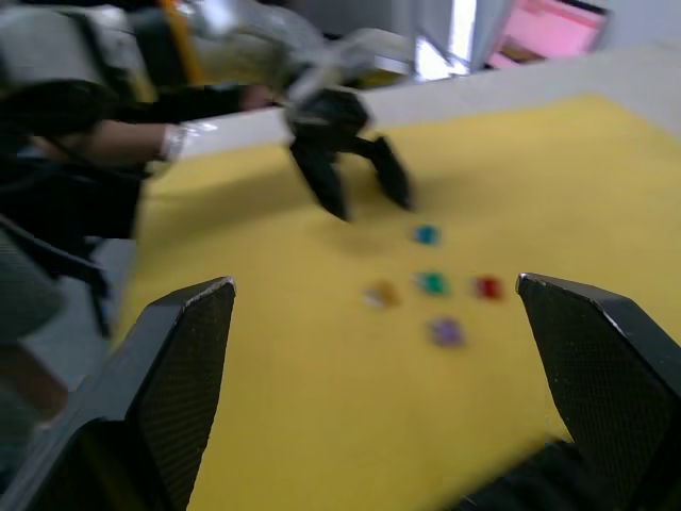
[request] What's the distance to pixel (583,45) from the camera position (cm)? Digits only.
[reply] 92.0
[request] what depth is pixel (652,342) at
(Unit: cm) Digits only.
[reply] 6.5
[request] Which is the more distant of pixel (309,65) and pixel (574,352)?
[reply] pixel (309,65)
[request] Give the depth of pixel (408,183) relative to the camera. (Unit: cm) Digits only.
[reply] 36.9
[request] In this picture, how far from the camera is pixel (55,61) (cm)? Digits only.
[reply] 27.0
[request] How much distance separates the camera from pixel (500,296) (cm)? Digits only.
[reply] 27.9
